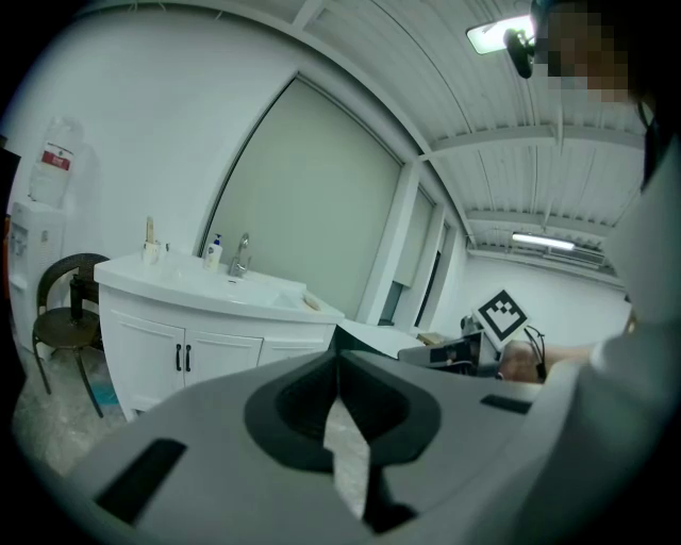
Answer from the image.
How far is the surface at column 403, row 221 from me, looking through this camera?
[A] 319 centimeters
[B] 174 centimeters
[B] 174 centimeters
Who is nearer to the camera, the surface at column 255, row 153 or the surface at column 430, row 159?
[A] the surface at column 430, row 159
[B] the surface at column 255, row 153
[B] the surface at column 255, row 153
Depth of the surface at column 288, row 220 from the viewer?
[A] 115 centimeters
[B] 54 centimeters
[A] 115 centimeters
